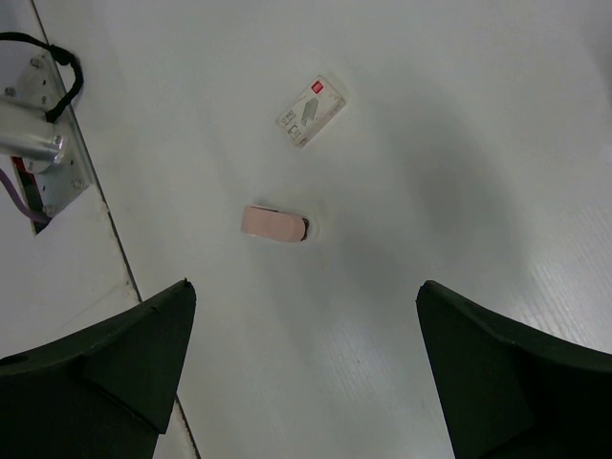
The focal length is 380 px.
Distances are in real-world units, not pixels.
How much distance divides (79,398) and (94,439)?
0.038 feet

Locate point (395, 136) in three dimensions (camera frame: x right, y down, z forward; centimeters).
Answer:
(6.5, -7.7, 29.7)

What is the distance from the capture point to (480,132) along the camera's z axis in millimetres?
272

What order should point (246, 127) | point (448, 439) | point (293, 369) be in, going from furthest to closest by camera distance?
point (246, 127), point (293, 369), point (448, 439)

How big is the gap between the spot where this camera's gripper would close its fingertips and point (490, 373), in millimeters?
75

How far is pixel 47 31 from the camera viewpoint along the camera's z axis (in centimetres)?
48.1

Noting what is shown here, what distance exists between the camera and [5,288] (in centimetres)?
50.5

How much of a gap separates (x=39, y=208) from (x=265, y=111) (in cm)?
33.7

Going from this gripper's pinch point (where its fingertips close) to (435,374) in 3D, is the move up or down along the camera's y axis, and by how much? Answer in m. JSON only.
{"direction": "down", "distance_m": 0.027}

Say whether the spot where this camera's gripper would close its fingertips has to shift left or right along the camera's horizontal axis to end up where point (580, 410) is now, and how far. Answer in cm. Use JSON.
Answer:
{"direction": "right", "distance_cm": 4.6}

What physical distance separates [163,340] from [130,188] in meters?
0.35

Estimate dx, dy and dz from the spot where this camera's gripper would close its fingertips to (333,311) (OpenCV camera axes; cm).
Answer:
(2.0, 4.3, 16.7)

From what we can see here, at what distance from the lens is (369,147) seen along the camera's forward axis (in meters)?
0.31

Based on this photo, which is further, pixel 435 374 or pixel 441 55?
pixel 441 55

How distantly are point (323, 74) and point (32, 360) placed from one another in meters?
0.30

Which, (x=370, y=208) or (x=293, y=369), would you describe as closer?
(x=370, y=208)

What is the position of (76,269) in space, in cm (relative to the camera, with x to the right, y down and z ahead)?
(-28.2, 4.2, 44.5)

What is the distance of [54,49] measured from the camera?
462 mm

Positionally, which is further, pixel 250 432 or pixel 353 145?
pixel 250 432

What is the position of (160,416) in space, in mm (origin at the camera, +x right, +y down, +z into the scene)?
(-46, 55, 113)

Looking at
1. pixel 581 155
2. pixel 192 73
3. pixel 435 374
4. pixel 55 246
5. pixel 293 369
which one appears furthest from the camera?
pixel 55 246

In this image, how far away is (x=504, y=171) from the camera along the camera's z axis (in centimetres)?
26.6

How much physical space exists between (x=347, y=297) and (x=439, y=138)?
145 millimetres

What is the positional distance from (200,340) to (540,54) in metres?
0.37

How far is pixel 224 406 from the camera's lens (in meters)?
0.36

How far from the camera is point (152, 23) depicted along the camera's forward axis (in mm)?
406

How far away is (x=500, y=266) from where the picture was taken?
0.871ft
